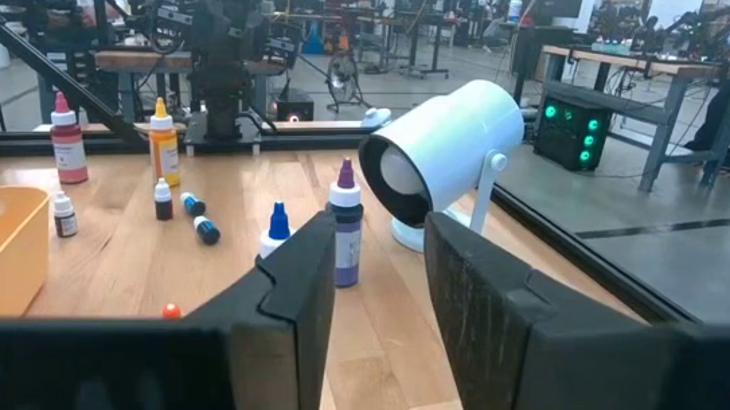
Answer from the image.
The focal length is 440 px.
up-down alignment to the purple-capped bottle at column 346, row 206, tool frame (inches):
down: 4.1
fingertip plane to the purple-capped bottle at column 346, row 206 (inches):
9.6
